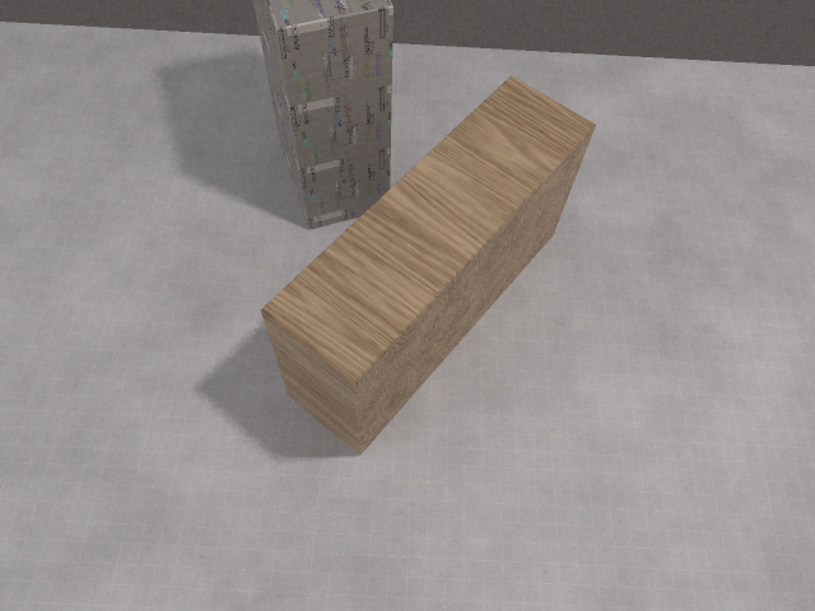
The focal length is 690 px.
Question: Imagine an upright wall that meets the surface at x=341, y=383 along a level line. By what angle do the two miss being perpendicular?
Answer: ~89°

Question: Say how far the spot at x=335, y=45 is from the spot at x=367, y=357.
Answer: ~17.4 cm

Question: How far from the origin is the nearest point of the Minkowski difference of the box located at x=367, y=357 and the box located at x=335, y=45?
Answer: ~4.6 cm

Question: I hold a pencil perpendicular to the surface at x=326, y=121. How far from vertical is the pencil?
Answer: ~90°

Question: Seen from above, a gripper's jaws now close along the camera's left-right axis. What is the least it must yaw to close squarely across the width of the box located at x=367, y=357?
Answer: ~36°

